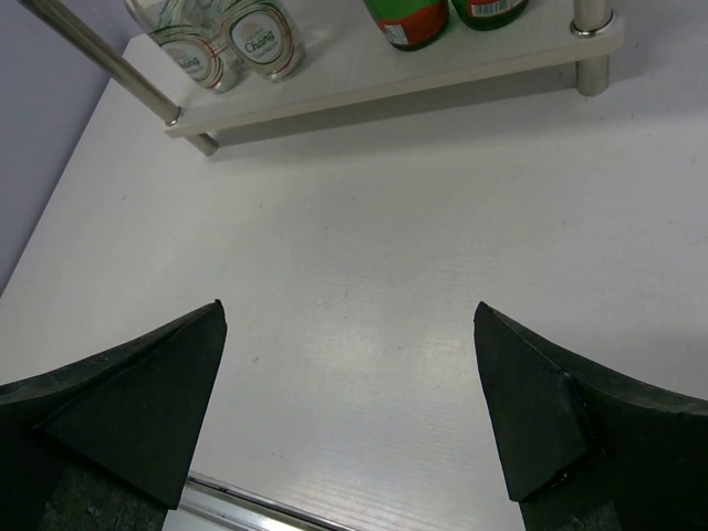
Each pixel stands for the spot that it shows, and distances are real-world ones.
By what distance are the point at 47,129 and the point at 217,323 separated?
83.4cm

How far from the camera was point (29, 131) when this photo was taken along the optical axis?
0.732m

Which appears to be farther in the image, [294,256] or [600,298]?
[294,256]

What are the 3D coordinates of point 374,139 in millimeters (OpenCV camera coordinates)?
(12, -131, 461)

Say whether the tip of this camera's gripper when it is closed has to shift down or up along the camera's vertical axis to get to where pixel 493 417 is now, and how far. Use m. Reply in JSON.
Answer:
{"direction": "down", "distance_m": 0.026}

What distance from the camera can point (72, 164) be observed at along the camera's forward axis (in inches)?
30.17

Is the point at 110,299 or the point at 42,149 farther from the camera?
the point at 42,149

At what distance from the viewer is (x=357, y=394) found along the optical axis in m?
0.356

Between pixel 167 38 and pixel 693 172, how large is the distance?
484 millimetres

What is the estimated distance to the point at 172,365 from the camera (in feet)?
0.361

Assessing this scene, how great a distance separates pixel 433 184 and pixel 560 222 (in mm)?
119

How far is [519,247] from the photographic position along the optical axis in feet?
1.131

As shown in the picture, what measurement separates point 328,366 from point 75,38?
1.341 feet

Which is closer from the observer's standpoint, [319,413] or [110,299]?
[319,413]

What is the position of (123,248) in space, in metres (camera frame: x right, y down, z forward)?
(-0.327, -0.020, 0.589)

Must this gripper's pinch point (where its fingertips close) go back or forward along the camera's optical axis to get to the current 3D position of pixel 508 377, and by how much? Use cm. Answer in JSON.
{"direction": "back", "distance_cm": 3.7}

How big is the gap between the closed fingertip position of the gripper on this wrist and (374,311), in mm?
232

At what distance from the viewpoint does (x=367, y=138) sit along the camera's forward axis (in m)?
0.466

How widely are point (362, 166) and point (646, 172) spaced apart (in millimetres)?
252

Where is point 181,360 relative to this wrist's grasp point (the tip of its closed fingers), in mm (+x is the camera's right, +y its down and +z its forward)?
(-43, 7, -34)

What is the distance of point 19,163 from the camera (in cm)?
71.8

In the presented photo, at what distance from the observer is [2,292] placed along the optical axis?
694 mm

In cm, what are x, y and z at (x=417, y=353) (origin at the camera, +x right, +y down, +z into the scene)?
(4.3, 7.2, 34.7)

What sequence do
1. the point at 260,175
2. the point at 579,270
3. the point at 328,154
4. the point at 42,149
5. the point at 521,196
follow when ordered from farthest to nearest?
the point at 42,149 > the point at 260,175 > the point at 328,154 > the point at 521,196 > the point at 579,270

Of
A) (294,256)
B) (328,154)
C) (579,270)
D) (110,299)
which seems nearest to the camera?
(579,270)

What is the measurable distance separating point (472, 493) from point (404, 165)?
0.949 ft

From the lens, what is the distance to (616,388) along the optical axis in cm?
7.8
